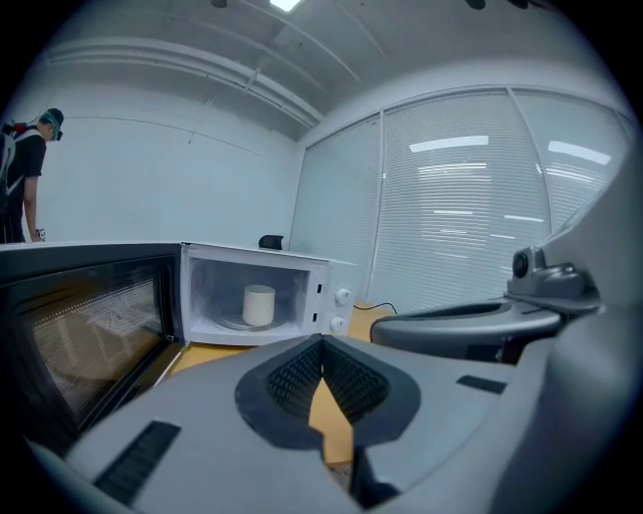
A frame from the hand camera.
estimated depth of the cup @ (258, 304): 36.5 centimeters
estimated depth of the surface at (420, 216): 85.5 centimeters
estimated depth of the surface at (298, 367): 7.3 centimeters
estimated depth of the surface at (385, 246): 102.9 centimeters
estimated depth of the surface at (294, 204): 197.6 centimeters
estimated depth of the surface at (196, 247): 27.6 centimeters
